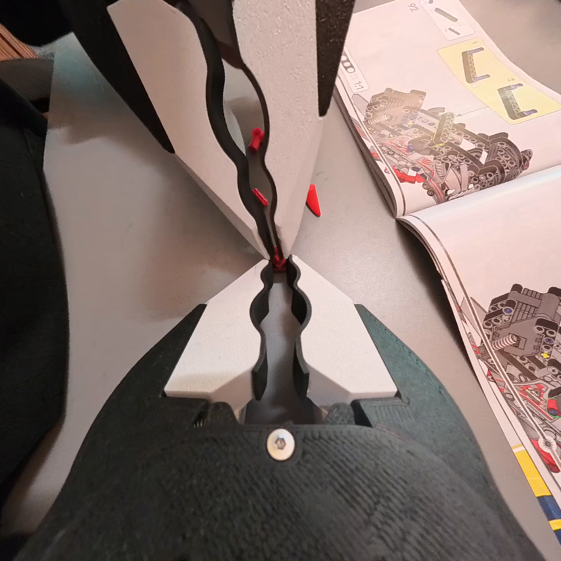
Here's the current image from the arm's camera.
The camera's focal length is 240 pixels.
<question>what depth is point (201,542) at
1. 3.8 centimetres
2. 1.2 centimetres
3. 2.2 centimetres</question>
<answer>1</answer>
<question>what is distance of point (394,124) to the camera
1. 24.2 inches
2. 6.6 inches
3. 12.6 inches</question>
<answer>2</answer>
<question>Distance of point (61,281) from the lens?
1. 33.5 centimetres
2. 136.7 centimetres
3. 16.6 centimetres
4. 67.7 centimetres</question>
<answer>3</answer>
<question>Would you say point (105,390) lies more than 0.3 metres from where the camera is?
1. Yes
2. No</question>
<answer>2</answer>
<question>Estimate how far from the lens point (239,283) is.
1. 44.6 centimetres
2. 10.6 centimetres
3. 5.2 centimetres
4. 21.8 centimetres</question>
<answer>2</answer>
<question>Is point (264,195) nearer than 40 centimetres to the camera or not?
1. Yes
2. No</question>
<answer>1</answer>
